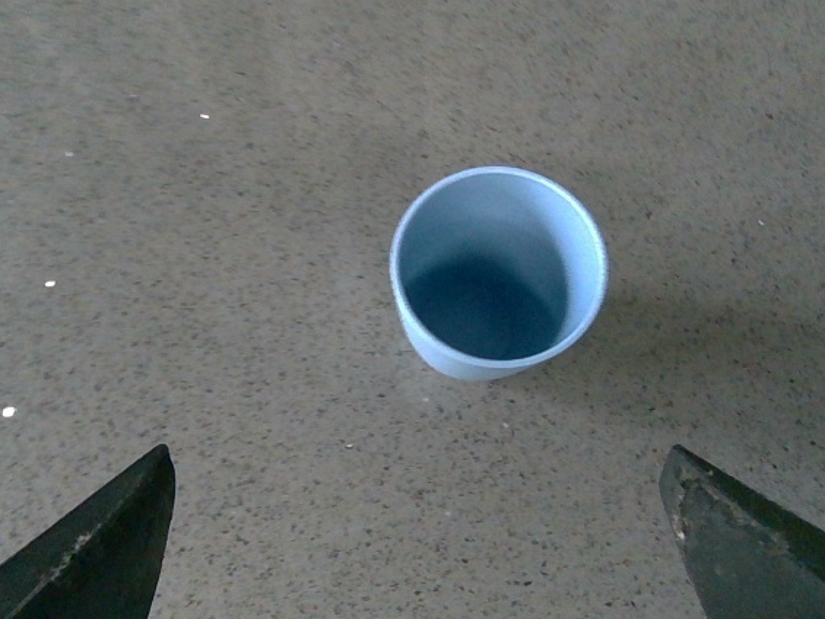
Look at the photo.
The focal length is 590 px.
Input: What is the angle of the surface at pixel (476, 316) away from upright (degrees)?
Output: 88°
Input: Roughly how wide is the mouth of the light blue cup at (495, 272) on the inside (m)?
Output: 0.074 metres
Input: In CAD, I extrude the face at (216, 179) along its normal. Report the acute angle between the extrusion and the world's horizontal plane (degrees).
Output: 90°
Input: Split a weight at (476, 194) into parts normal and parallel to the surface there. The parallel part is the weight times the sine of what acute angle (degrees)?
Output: 85°
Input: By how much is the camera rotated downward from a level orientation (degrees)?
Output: 72°
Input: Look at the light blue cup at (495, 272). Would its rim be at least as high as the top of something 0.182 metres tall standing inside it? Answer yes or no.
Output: no
